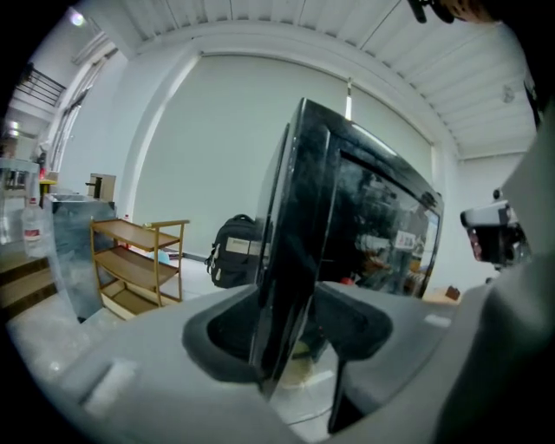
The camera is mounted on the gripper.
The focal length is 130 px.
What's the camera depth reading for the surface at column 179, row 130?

88.6 centimetres from the camera.

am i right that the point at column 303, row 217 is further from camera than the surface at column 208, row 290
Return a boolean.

false

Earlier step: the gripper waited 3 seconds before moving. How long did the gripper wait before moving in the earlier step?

The gripper waited 3 seconds.

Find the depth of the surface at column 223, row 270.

It's 77.6 centimetres away.

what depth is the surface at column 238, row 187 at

Approximately 103.6 centimetres.

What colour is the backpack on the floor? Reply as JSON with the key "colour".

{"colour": "black"}

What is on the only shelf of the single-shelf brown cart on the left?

The cart has several shelves, not one.

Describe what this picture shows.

A wide-angle view of a room shows a large, glossy, box-like object close to the gripper, with a tiered cart and a backpack behind it.

